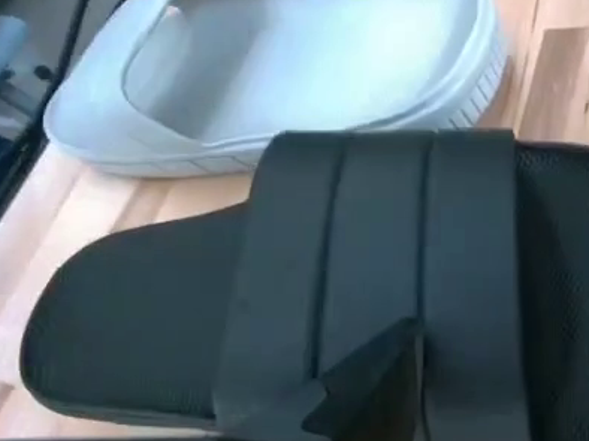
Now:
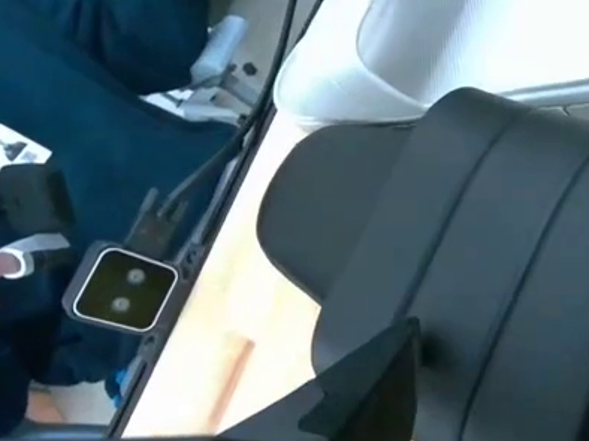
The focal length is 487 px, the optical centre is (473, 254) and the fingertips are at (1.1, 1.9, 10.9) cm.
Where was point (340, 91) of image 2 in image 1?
[115, 129]
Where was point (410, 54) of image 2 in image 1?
[189, 98]
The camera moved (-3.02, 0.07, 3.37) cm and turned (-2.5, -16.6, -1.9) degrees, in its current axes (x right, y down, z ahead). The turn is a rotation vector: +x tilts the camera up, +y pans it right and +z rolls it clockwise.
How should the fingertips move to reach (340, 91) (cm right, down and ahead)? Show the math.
In image 1: (115, 129)
Lens distortion: too large to triangulate
Depth by eye ≈ 20.1 cm
Right of the camera = (x - centre x) * depth / focal length = (340 - 473) * 20.1 / 487 = -5.5 cm
Down from the camera = (y - centre y) * depth / focal length = (91 - 254) * 20.1 / 487 = -6.7 cm
Offset = (right, down, depth) - fingertips = (-5.5, -6.7, 20.1) - (1.1, 1.9, 10.9) = (-6.6, -8.6, 9.2) cm
If I closed now, would that point be between the fingertips? no
